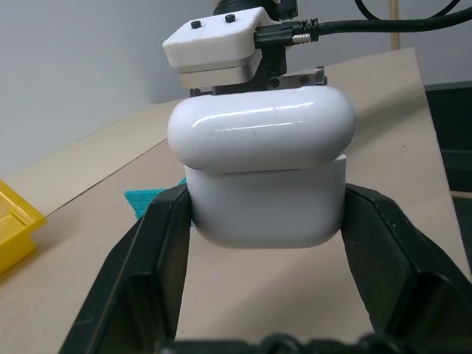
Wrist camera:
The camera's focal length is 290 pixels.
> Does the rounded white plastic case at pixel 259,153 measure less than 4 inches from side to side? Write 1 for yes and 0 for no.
1
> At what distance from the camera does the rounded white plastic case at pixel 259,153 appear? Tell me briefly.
2.8 inches, roughly.
